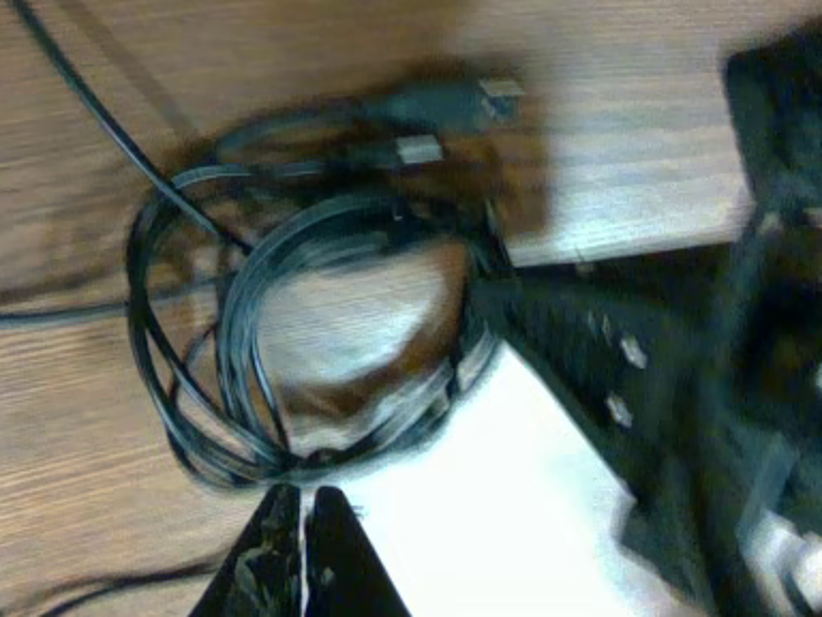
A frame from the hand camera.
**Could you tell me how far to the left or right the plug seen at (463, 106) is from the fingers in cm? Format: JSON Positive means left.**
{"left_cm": -4.5}

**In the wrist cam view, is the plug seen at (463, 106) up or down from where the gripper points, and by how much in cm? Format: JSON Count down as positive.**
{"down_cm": -2.4}

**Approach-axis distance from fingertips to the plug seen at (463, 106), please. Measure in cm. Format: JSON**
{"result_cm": 14.6}

